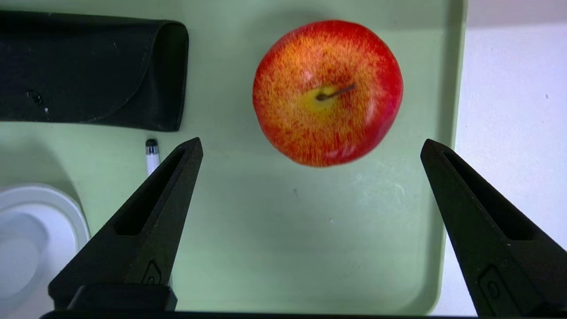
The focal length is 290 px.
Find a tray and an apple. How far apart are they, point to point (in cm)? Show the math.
Tray: at (312, 240), depth ~ 22.4 cm
Apple: at (328, 90), depth ~ 13.7 cm
Difference in the image plane ~ 9.6 cm
Depth difference = 22.4 - 13.7 = 8.7 cm
Straight-line distance = sqrt(difference in the image plane**2 + depth difference**2) = sqrt(9.6**2 + 8.7**2) = 13.0 cm
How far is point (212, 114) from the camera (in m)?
0.206
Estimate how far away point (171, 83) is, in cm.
18.7
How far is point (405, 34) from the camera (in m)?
0.187
